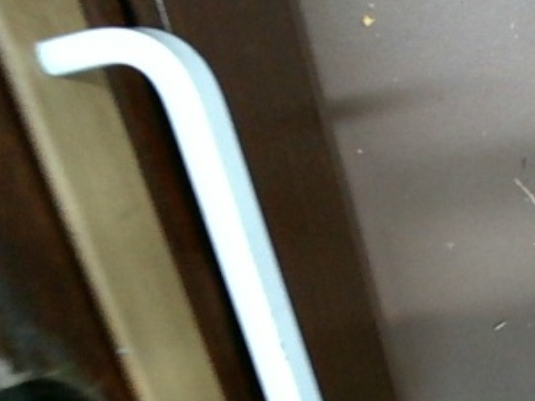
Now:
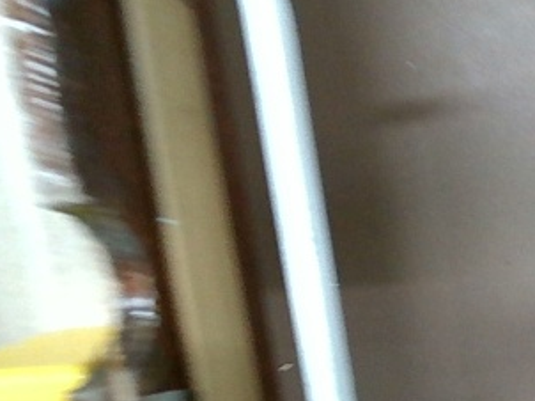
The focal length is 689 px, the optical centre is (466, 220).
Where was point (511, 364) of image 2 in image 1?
out of view
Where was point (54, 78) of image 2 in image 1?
moved
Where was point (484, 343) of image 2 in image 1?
out of view
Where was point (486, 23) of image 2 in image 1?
out of view
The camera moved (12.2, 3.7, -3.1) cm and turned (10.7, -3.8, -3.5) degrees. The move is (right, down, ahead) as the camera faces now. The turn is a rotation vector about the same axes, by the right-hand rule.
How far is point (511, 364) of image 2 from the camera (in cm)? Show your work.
Match in image 1: out of view, so can't triangulate
Depth by eye ≈ 31.8 cm
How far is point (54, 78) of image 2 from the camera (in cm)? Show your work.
Match in image 1: it moved, so can't triangulate
Depth by eye ≈ 13.4 cm
